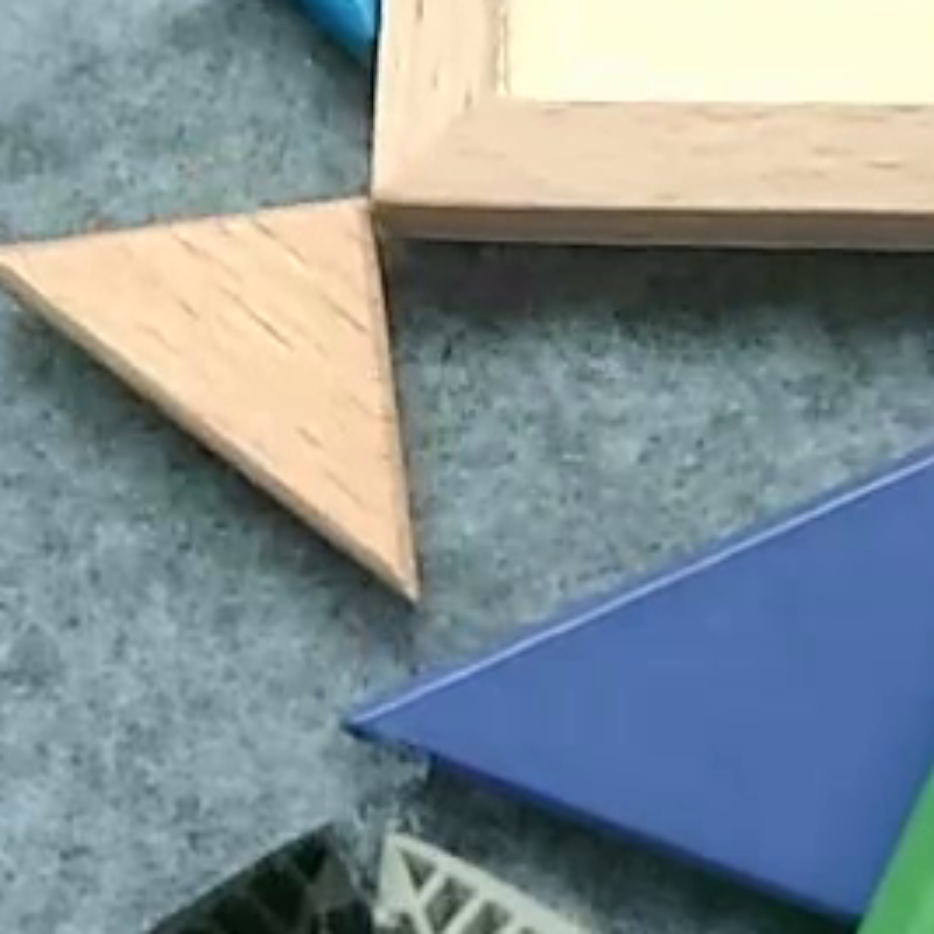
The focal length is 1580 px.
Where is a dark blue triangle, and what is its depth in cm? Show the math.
Location: (774, 669)
Opposite edges: (714, 546), (870, 890)
Size in the image = √((870 - 714)² + (890 - 546)²) = 378 px
Actual size ≈ 3.0 cm
Depth = focal length · actual size / size in the image = 1580 · 3.0 / 378 = 12.5 cm
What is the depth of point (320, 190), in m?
0.142
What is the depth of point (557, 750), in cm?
12.7
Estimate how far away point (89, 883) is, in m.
0.139
